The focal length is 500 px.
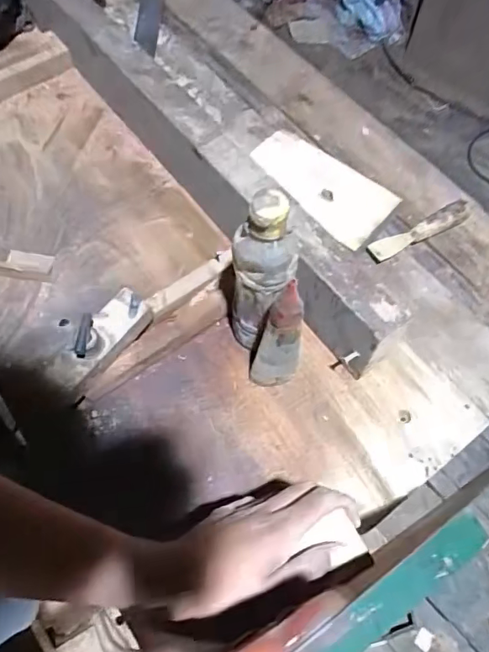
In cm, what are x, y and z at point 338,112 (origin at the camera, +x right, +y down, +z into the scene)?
(14.1, -32.1, 74.5)

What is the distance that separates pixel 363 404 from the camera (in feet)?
1.765

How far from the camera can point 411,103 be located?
1.986 metres

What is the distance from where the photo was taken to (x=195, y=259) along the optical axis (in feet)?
2.013

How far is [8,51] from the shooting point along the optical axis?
800mm

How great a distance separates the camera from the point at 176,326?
54.8cm

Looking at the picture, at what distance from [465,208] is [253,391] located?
365 millimetres

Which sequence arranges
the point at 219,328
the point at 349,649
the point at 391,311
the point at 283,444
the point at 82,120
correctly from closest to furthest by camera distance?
the point at 391,311
the point at 283,444
the point at 219,328
the point at 82,120
the point at 349,649

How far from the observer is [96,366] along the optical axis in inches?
19.70

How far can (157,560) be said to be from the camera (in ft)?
0.980

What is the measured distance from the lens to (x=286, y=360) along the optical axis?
491mm

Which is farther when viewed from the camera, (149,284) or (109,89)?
(109,89)

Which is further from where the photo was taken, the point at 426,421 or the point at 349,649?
the point at 349,649

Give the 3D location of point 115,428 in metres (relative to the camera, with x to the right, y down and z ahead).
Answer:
(-0.136, 0.108, 0.525)

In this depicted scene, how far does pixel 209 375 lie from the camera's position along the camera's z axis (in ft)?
1.816

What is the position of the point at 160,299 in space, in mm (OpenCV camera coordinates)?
(-95, -30, 558)

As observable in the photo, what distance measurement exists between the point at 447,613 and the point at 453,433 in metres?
0.999

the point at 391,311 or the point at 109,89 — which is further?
the point at 109,89

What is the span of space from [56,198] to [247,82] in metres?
0.372

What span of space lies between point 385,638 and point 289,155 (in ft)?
3.941

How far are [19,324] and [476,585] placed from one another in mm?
1304

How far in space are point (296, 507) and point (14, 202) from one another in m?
0.555

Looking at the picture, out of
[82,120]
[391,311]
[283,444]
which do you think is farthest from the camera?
[82,120]
